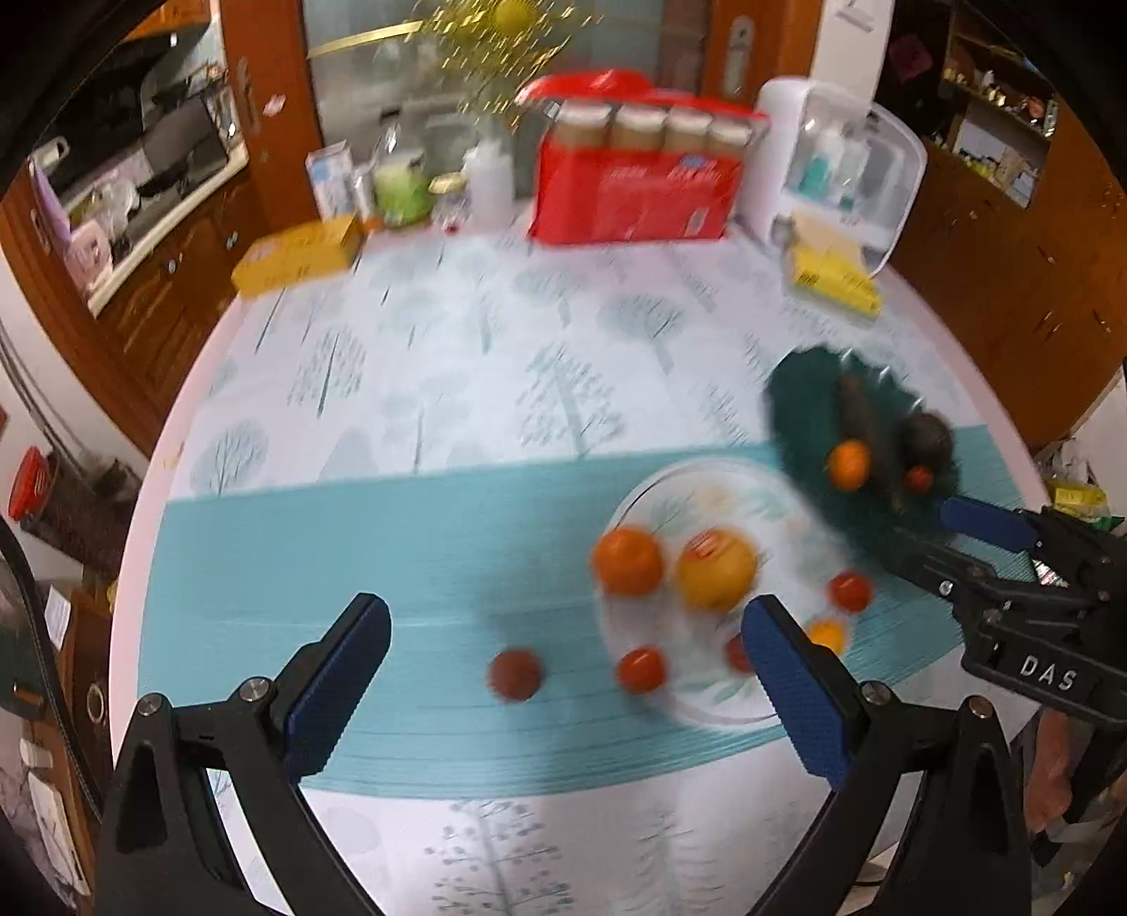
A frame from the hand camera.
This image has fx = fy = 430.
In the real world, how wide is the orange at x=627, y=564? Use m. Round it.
About 0.04 m.
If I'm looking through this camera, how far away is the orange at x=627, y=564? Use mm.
About 245 mm.
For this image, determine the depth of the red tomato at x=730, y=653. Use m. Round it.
About 0.24 m.
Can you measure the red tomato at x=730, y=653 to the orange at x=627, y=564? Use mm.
About 88 mm.
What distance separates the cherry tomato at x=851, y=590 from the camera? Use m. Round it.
About 0.25 m.
